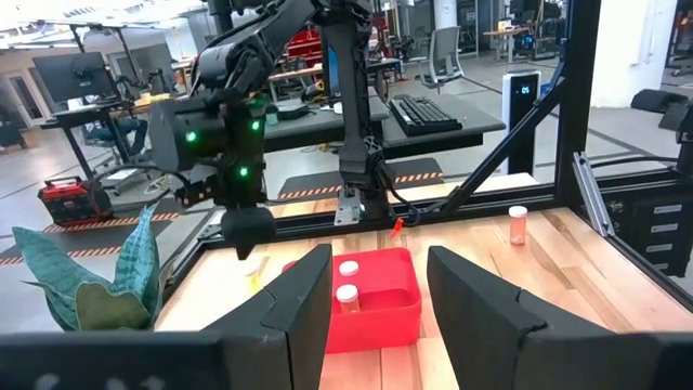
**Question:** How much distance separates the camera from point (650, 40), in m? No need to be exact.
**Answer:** Roughly 3.18 metres.

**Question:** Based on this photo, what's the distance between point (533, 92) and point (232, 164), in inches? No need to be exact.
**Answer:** Best guess: 63 inches.

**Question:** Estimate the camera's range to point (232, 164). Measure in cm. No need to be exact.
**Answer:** I'd estimate 42 centimetres.

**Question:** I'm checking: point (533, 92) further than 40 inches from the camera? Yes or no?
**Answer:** Yes.

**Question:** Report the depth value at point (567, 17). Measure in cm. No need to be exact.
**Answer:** 52 centimetres or so.

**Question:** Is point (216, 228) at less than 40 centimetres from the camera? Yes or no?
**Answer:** No.

